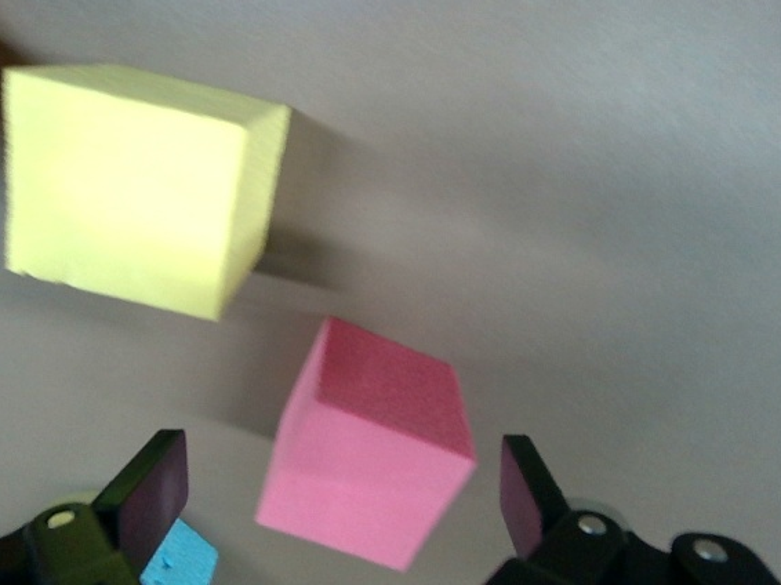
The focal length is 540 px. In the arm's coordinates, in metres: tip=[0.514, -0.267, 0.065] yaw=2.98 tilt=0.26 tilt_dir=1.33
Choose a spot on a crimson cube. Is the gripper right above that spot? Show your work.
Crimson cube: at (367, 444)
Spot straight below the gripper: (347, 431)
Offset right in the image ≈ 0.007 m
Offset up in the image ≈ -0.006 m
Image right, in the arm's axes = (cos(yaw), sin(yaw)) = (cos(2.98), sin(2.98)) = (-0.987, 0.161)
Image up, in the arm's axes = (-sin(yaw), cos(yaw)) = (-0.161, -0.987)
Move = offset right * image right + offset up * image up = 0.007 * (-0.987, 0.161) + (-0.006) * (-0.161, -0.987) = (-0.006, 0.007) m
Goal = tip + move = (0.514, -0.267) + (-0.006, 0.007) = (0.508, -0.260) m
Length of the move = sqrt((-0.006)^2 + 0.007^2) = 0.009 m
Lined up (within 0.02 m)? 0.009 < 0.02, so yes
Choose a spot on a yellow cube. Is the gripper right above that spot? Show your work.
Yellow cube: at (141, 186)
Spot straight below the gripper: (347, 431)
Offset right in the image ≈ -0.053 m
Offset up in the image ≈ 0.085 m
Image right, in the arm's axes = (cos(yaw), sin(yaw)) = (cos(2.98), sin(2.98)) = (-0.987, 0.161)
Image up, in the arm's axes = (-sin(yaw), cos(yaw)) = (-0.161, -0.987)
Move = offset right * image right + offset up * image up = -0.053 * (-0.987, 0.161) + 0.085 * (-0.161, -0.987) = (0.039, -0.092) m
Goal = tip + move = (0.514, -0.267) + (0.039, -0.092) = (0.553, -0.359) m
Length of the move = sqrt(0.039^2 + (-0.092)^2) = 0.100 m
Lined up (within 0.02 m)? 0.100 >= 0.02, so no
